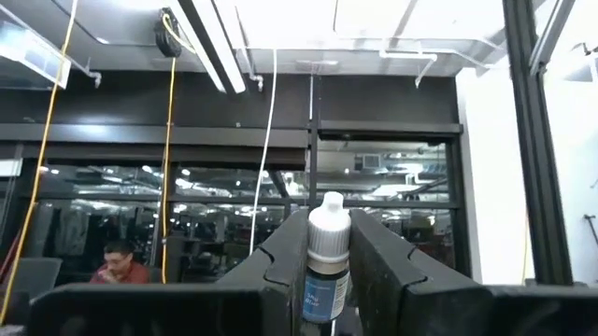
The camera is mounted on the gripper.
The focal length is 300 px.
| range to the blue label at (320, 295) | 0.11 meters |
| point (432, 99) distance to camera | 2.93 meters |
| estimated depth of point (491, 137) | 2.68 meters |
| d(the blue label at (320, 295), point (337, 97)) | 2.99 meters |
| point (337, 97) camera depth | 2.97 meters |
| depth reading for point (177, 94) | 2.99 meters |
